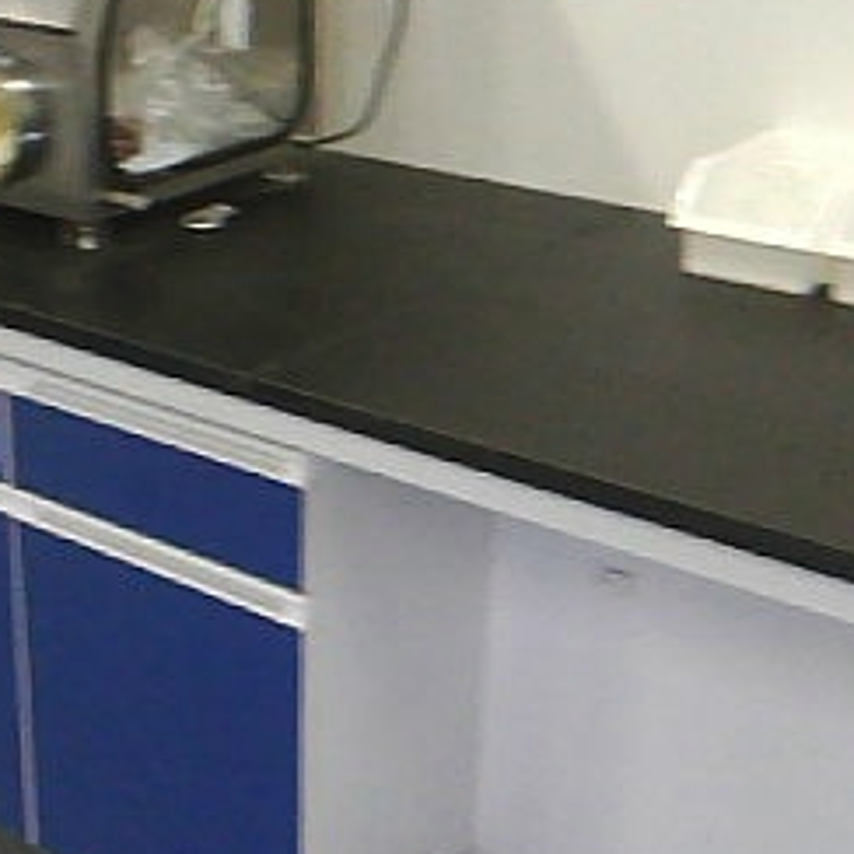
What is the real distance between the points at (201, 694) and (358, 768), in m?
0.18
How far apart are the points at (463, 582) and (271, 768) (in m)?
0.31
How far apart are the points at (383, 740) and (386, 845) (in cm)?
14.2
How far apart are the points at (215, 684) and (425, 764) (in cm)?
30.4
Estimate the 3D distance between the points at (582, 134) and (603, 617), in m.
0.61
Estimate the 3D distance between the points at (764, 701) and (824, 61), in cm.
69.9
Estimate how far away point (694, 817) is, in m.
1.81
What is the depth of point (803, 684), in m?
1.69
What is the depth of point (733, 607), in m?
1.71
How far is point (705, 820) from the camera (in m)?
1.80
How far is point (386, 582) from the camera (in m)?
1.73
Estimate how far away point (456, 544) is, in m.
1.82
